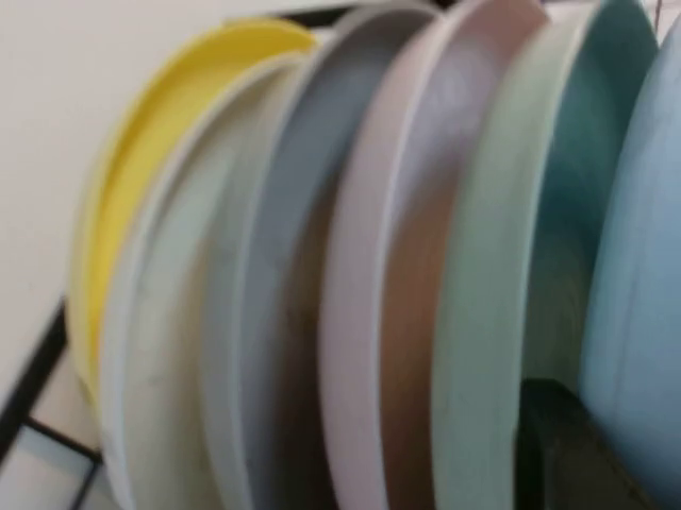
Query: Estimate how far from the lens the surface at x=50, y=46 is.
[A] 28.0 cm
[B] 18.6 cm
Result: [A] 28.0 cm
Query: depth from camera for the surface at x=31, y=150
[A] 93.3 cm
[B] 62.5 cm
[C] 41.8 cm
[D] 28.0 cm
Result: [D] 28.0 cm
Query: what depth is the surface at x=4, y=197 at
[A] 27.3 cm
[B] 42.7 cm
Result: [A] 27.3 cm
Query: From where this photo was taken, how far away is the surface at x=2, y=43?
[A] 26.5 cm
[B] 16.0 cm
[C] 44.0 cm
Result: [A] 26.5 cm
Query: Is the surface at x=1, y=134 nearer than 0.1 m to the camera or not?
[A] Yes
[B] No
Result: [B] No
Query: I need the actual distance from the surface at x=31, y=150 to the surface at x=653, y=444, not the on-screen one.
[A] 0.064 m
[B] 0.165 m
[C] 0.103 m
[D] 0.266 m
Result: [D] 0.266 m
